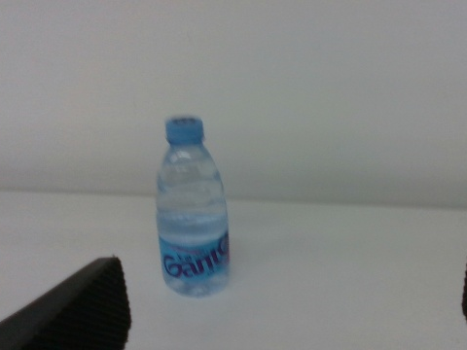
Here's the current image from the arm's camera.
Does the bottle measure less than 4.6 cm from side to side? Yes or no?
no
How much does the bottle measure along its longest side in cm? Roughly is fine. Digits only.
16
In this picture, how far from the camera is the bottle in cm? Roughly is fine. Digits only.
39
